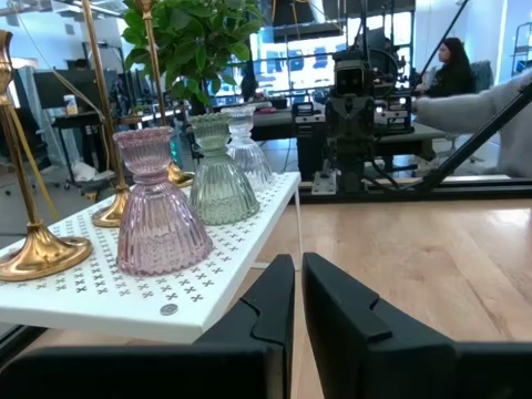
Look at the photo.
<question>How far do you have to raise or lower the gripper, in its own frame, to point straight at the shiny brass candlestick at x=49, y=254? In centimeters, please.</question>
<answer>Down by 6.5 centimeters</answer>
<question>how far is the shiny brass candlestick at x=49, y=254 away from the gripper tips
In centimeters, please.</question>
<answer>21.6 centimeters</answer>
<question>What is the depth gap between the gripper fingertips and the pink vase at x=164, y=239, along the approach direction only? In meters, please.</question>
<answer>0.115 meters</answer>
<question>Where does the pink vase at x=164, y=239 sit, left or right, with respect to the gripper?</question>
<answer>Left</answer>
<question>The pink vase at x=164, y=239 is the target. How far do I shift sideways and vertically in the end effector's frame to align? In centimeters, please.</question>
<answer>Left by 7.3 centimeters, then down by 4.7 centimeters</answer>
